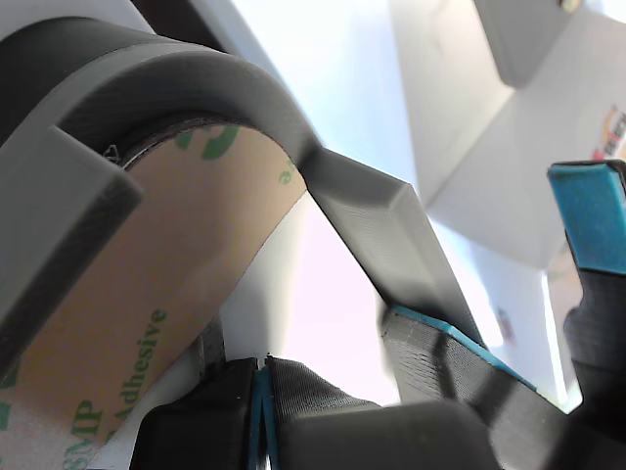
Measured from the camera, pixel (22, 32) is 4.8in away.
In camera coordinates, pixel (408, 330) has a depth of 5.6in.
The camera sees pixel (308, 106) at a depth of 9.8in.
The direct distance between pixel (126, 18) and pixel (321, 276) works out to 3.0in.
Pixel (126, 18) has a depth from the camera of 5.7in.
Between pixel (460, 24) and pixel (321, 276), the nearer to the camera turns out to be pixel (321, 276).
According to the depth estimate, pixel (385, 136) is 11.3in from the camera.
